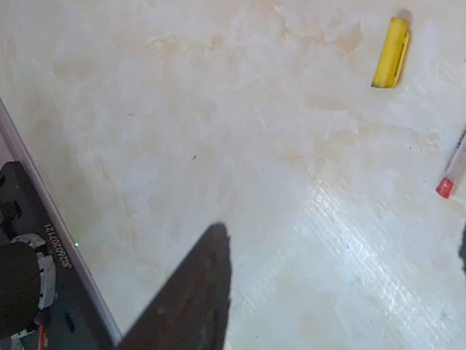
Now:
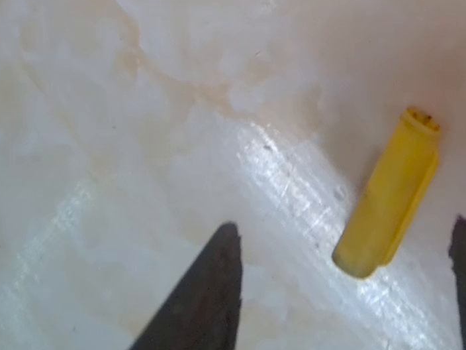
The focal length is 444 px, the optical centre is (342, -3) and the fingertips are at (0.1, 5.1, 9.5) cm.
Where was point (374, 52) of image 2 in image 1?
[379, 1]
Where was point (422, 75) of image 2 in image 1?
[398, 4]
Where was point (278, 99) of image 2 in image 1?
[344, 32]
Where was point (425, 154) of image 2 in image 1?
[403, 30]
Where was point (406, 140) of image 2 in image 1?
[394, 27]
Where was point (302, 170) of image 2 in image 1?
[357, 61]
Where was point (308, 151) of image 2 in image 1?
[358, 51]
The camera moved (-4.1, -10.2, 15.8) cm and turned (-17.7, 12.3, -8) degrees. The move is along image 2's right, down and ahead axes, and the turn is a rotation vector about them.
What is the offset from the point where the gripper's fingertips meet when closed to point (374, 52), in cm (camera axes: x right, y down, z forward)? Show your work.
In image 1: (379, 1)
Lens distortion: small
With the camera's turn undone = (379, 1) rotated by (17.7, -12.3, 8) degrees = (291, -142)
Shift in y = -142 - 52 = -194 px
Pixels from centre = -142 - (-3) = -139 px
Depth = (focal length · move down - pixels from centre · move ahead) / shift = (444 · (-10.2) - (-139) · 15.8) / (-194) = (-4528.8 - (-2196.2)) / (-194) = -2332.6 / (-194) = 12.0 cm
Right of the camera = (x - centre x) · depth / focal length = (374 - 342) · 12.0 / 444 = 0.9 cm
Down from the camera = (y - centre y) · depth / focal length = (52 - (-3)) · 12.0 / 444 = 1.5 cm
Offset = (right, down, depth) - fingertips = (0.9, 1.5, 12.0) - (0.1, 5.1, 9.5) = (0.8, -3.6, 2.5) cm
Between the fingers? no
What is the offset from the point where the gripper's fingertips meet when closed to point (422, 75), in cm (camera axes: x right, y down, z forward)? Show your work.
In image 1: (398, 4)
Lens distortion: small
With the camera's turn undone = (398, 4) rotated by (17.7, -12.3, 8) degrees = (311, -135)
Shift in y = -135 - 75 = -210 px
Pixels from centre = -135 - (-3) = -132 px
Depth = (focal length · move down - pixels from centre · move ahead) / shift = (444 · (-10.2) - (-132) · 15.8) / (-210) = (-4528.8 - (-2085.6)) / (-210) = -2443.2 / (-210) = 11.6 cm
Right of the camera = (x - centre x) · depth / focal length = (422 - 342) · 11.6 / 444 = 2.1 cm
Down from the camera = (y - centre y) · depth / focal length = (75 - (-3)) · 11.6 / 444 = 2.0 cm
Offset = (right, down, depth) - fingertips = (2.1, 2.0, 11.6) - (0.1, 5.1, 9.5) = (2.0, -3.1, 2.1) cm
Between the fingers? no
